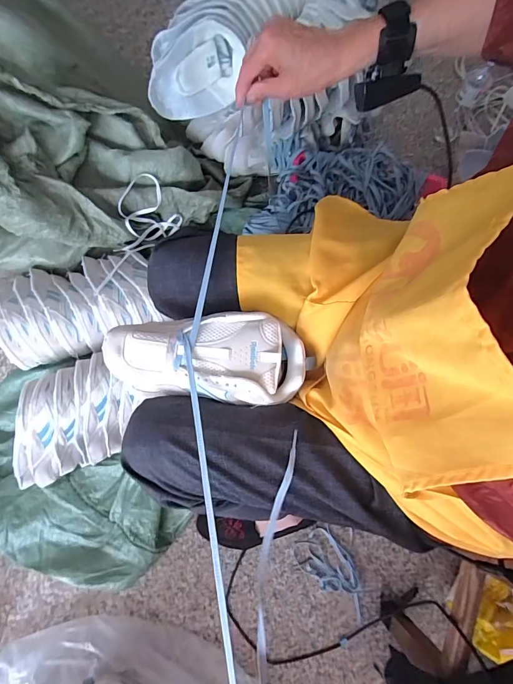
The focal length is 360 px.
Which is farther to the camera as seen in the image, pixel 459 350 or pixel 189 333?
pixel 189 333

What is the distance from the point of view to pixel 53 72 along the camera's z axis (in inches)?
33.01

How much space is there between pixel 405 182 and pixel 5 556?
1.18 metres

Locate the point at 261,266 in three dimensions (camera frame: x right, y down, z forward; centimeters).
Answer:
(0.5, -8.9, 42.0)

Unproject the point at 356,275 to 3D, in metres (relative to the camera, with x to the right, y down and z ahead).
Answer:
(0.114, -0.076, 0.412)

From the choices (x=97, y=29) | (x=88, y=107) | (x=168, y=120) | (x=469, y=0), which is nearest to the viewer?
(x=469, y=0)

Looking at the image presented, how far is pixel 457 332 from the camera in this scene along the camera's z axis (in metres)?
0.21

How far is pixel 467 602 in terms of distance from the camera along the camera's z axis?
19.84 inches

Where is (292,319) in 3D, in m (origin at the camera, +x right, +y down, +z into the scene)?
(0.043, -0.027, 0.435)

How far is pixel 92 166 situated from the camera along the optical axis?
793 millimetres

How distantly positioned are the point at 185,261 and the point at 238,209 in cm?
54.0

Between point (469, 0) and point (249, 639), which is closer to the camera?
point (469, 0)

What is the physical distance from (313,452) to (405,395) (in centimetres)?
12.9

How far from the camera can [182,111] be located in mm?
827

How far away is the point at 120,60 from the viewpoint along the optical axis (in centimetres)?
102.7

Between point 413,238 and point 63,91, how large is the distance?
0.77 metres

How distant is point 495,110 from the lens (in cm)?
110.5

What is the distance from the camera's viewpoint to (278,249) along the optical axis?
17.14 inches

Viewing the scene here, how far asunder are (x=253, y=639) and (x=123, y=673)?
247 mm

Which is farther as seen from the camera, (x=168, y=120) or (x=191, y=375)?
(x=168, y=120)

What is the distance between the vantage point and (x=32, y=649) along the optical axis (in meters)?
0.66

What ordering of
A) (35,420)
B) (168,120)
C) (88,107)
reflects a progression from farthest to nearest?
(168,120) → (88,107) → (35,420)

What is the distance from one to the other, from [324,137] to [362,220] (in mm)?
594
